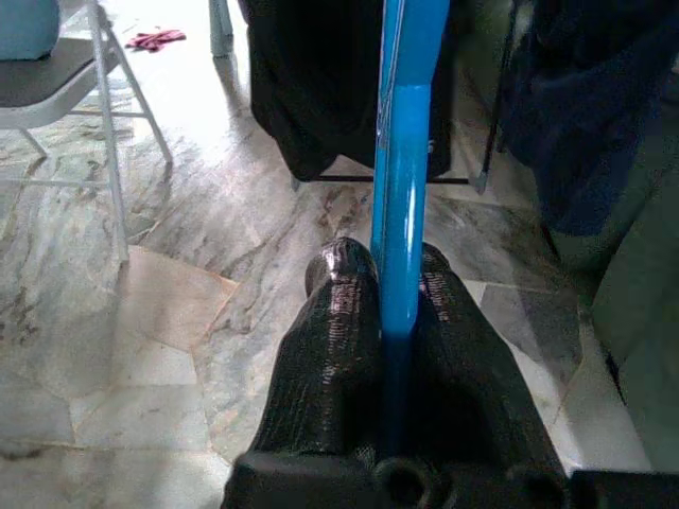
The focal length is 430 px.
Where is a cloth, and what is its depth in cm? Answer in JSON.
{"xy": [592, 60], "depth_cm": 56.9}
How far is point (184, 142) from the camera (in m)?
1.282
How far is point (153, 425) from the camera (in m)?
0.766
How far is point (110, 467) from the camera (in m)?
0.723
